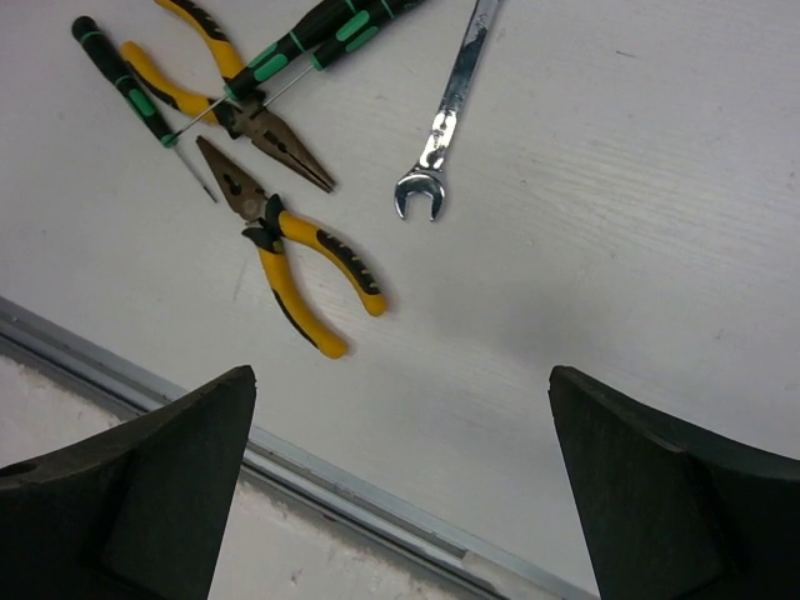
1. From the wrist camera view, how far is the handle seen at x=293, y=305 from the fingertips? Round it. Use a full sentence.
From the end effector fingertips to the handle seen at x=293, y=305 it is 0.16 meters.
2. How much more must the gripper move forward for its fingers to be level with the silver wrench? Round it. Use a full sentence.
Measured along the approach axis, the fingertips are short of the silver wrench by 0.15 meters.
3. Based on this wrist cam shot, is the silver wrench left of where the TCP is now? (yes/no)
No
